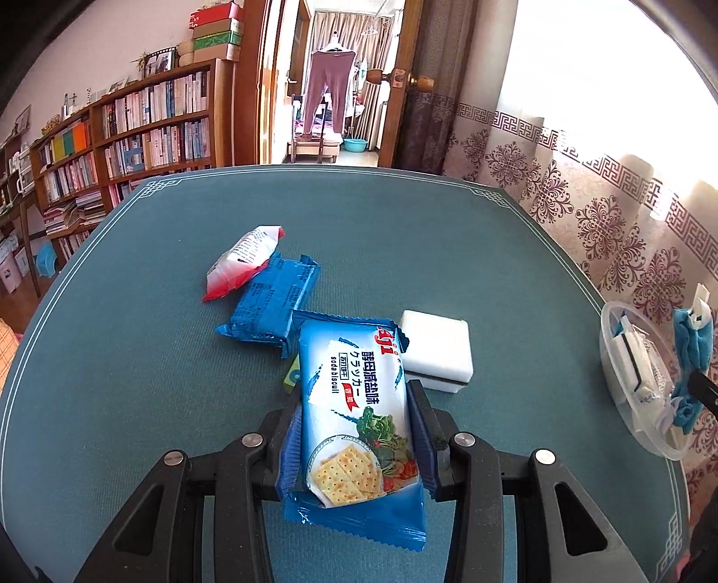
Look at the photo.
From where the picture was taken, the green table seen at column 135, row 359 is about 16.0 centimetres away.
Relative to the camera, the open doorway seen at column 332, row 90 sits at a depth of 190.6 centimetres.
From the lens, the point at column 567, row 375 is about 20.3 centimetres away.
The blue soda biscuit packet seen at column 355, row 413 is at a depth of 10.2 centimetres.
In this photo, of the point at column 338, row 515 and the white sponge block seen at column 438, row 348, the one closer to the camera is the point at column 338, row 515.
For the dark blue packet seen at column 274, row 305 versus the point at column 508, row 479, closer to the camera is the point at column 508, row 479.
